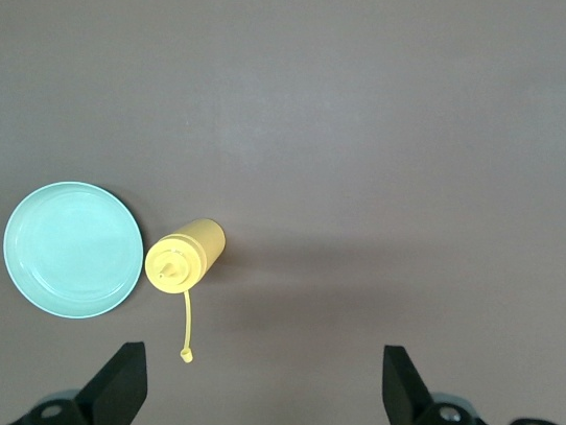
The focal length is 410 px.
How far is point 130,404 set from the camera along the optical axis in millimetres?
138

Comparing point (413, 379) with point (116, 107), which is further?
point (116, 107)

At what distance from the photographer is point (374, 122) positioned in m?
0.580

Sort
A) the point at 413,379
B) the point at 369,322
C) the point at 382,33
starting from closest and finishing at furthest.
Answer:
the point at 413,379, the point at 382,33, the point at 369,322

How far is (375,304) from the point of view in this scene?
60.5cm

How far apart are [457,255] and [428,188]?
0.111 m

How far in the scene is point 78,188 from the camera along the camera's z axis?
58.1cm

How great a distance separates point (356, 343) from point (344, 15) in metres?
0.482

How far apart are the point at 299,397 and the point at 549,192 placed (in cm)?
48.9

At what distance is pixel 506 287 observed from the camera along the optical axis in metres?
0.601

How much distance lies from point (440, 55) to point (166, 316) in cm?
55.6

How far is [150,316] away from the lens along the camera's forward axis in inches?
24.23

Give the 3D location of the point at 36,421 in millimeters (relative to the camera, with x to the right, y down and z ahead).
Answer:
(-63, 53, 104)

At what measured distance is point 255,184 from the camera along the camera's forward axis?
1.940 ft

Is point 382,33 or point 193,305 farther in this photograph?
point 193,305

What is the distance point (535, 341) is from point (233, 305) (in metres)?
0.468

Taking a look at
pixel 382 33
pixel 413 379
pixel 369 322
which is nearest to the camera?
pixel 413 379

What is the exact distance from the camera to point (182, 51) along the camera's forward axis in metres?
0.575

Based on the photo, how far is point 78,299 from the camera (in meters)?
0.604

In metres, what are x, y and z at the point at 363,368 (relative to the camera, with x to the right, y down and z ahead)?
(0.124, 0.239, 0.616)

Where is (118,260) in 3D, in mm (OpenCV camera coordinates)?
(-241, 71, 599)

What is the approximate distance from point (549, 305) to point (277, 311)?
41.7cm
